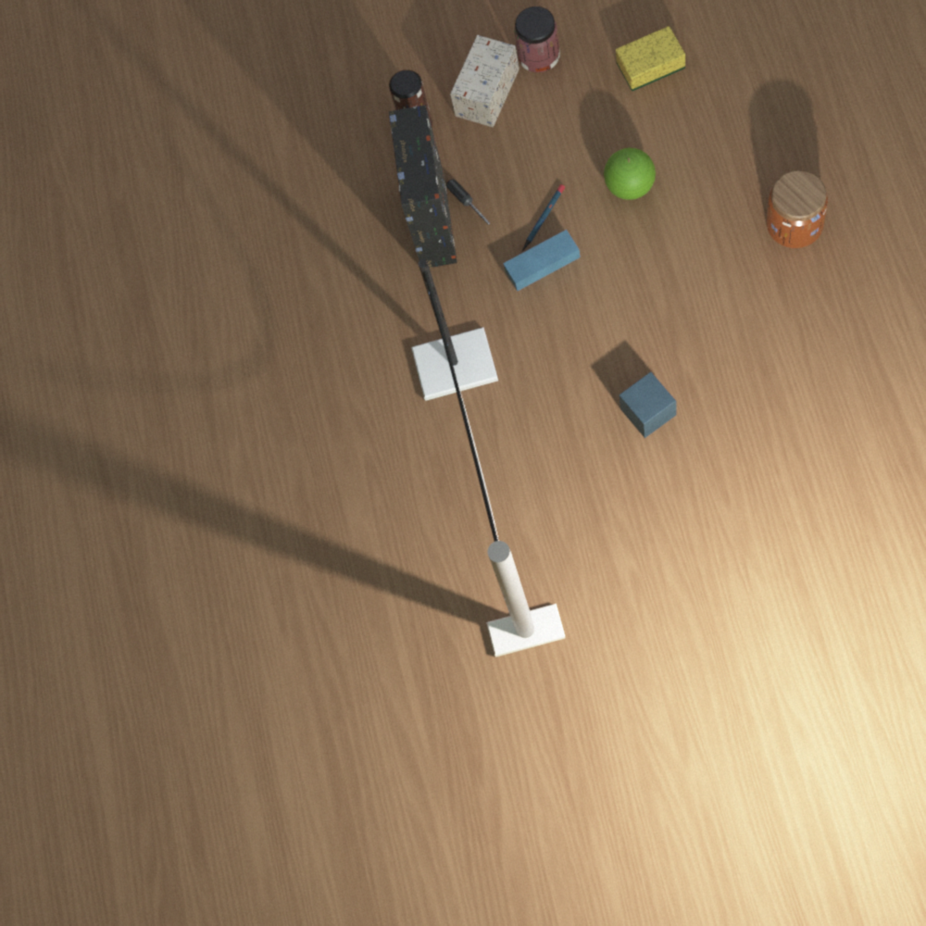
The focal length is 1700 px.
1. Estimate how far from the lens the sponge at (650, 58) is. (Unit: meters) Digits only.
2.77
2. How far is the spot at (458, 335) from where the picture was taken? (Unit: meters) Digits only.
2.67
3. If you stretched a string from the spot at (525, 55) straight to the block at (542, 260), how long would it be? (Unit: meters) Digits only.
0.37
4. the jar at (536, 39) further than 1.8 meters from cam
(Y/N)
Y
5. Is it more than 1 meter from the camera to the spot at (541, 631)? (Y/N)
Y
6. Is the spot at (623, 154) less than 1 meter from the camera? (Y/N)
N
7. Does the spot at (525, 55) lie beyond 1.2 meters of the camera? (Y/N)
Y
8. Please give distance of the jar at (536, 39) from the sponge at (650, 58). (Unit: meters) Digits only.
0.19
